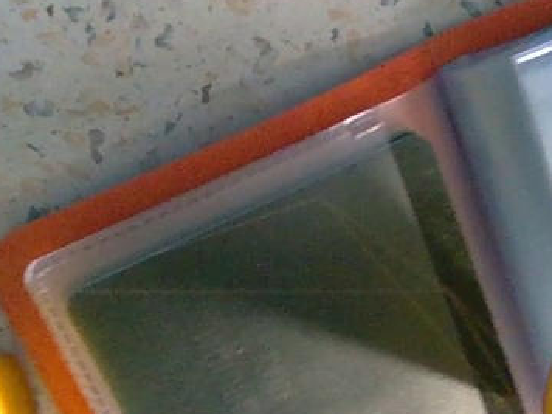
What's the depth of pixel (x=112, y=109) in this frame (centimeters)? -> about 8.5 centimeters
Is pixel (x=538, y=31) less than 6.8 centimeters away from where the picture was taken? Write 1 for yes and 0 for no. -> 0
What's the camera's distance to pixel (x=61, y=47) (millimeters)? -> about 82 millimeters
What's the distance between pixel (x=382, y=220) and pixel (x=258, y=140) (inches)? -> about 0.9 inches
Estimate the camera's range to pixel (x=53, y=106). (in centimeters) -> about 8.4 centimeters
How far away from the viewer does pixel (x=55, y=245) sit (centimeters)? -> about 8.6 centimeters
